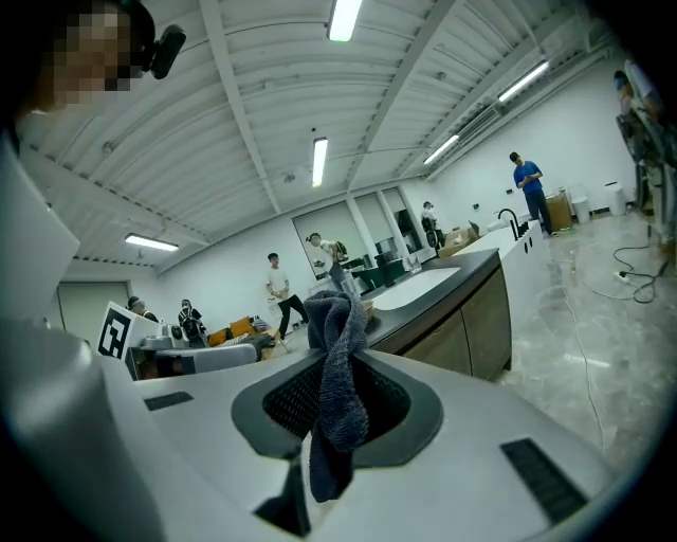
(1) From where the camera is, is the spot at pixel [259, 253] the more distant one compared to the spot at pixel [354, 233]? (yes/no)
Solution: No.
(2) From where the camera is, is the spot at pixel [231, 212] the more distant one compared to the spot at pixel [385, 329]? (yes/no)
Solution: Yes.
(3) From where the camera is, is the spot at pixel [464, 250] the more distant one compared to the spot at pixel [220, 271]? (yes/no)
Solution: No.
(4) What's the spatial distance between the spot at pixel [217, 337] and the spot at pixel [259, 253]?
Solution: 2.28 m.
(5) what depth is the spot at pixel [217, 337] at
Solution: 3.06 m.
